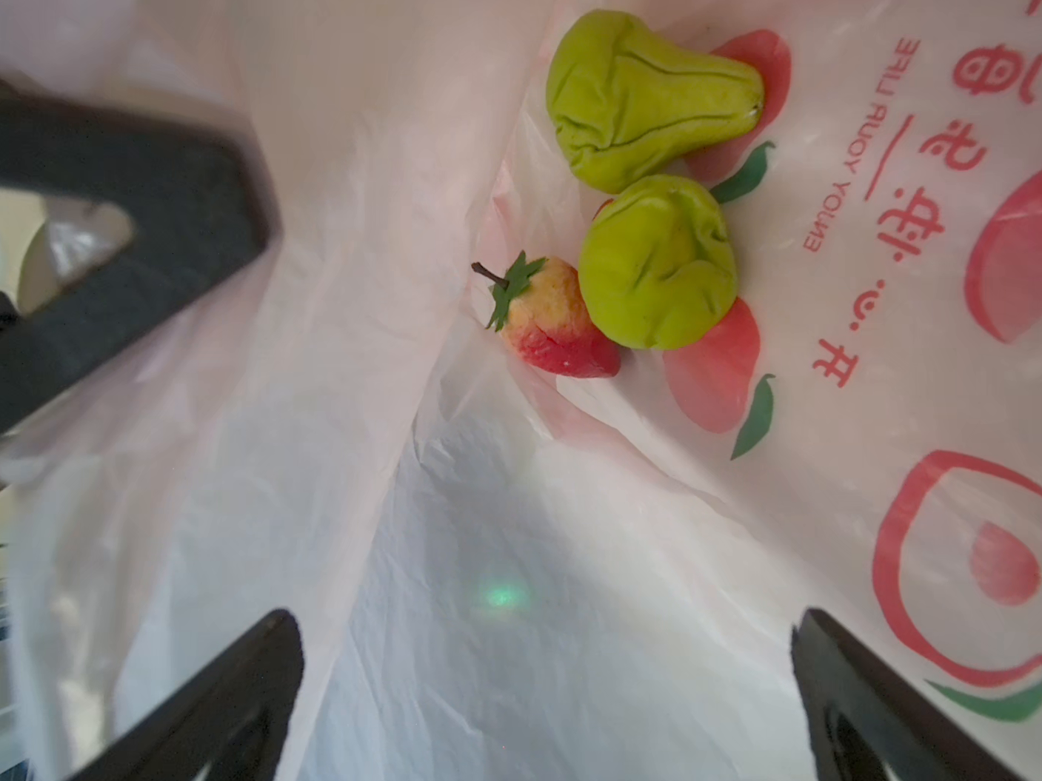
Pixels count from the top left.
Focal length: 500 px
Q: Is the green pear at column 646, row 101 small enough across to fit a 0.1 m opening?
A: Yes.
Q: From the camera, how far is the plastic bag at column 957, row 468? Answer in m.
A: The plastic bag at column 957, row 468 sits about 0.154 m away.
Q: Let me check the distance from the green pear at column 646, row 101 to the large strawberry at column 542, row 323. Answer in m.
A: Just about 0.094 m.
